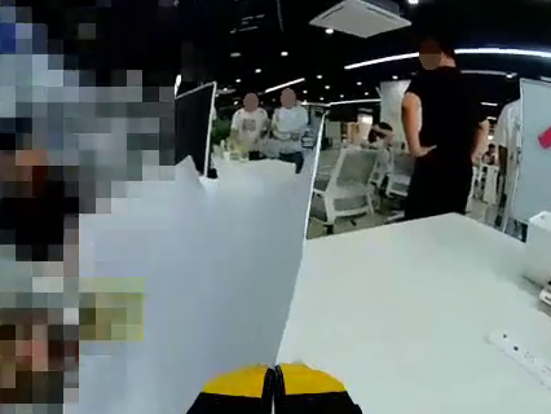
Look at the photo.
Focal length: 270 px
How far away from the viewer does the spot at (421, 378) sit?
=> 24.9cm
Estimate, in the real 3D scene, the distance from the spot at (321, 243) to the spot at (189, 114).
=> 49.3cm
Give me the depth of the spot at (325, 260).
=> 56.8cm
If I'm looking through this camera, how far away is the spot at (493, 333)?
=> 29.8cm
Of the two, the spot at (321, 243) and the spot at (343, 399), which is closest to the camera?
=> the spot at (343, 399)
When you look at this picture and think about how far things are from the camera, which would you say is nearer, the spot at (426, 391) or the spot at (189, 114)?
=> the spot at (426, 391)
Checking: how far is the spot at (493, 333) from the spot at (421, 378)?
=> 18.2cm
